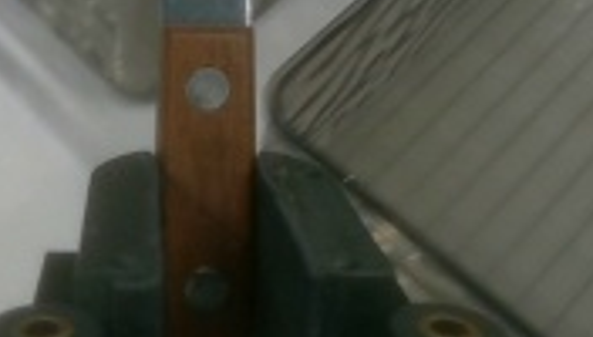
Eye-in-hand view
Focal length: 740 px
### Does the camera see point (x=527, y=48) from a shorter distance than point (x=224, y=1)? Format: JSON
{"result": false}

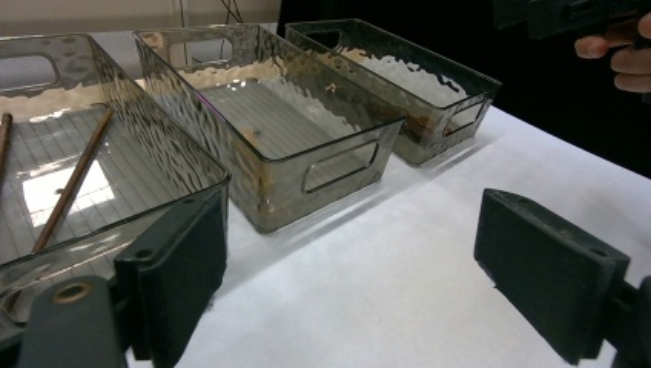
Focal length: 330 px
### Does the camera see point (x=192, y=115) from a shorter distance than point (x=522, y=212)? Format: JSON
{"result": false}

